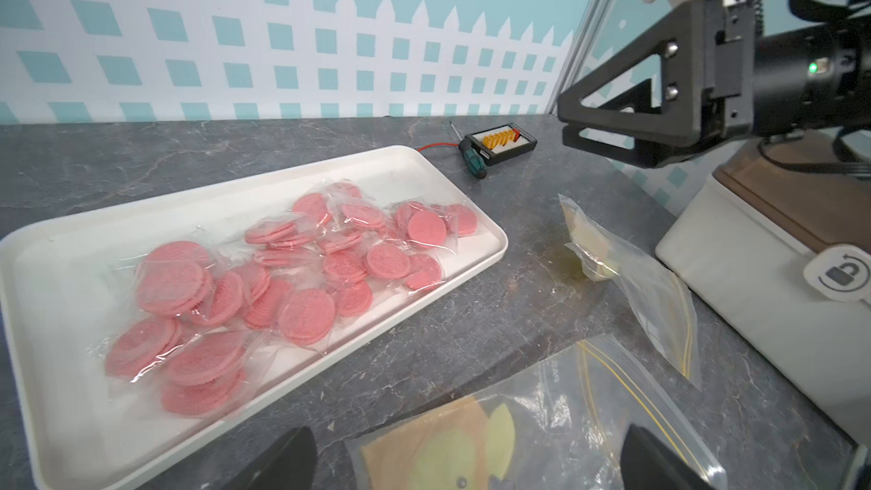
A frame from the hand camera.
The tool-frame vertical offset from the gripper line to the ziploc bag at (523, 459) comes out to 16.2 centimetres down.
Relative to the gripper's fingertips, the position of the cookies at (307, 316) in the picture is higher.
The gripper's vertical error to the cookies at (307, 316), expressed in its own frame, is 6.5 centimetres down.
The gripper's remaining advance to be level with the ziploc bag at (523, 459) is 10.5 centimetres.
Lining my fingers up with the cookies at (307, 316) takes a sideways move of 12.8 centimetres to the left.
